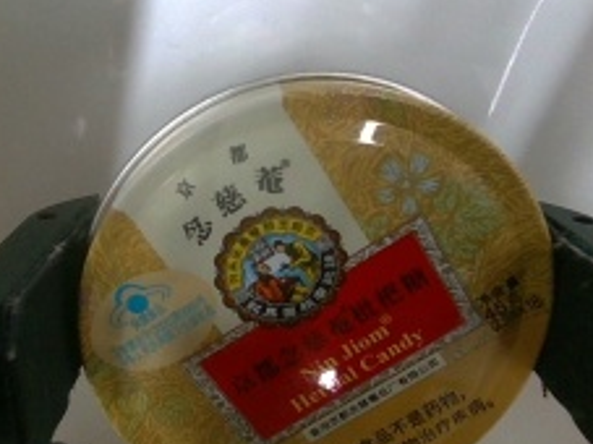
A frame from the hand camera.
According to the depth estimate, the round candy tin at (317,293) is 77 mm from the camera.
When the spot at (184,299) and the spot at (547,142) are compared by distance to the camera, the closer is the spot at (184,299).
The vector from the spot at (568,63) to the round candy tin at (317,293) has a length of 68 mm.
